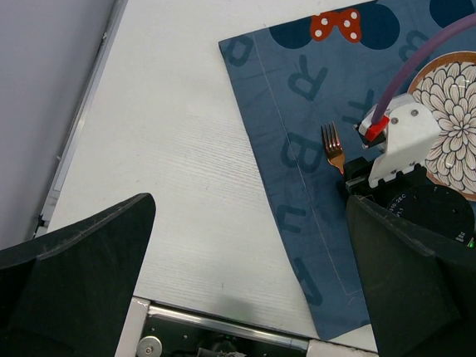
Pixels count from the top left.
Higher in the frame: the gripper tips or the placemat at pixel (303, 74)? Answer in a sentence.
The placemat at pixel (303, 74) is higher in the frame.
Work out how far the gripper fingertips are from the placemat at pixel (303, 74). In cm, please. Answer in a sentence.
The placemat is 33.7 centimeters away.
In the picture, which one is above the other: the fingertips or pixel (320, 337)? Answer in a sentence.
In the picture, the fingertips are above pixel (320, 337).
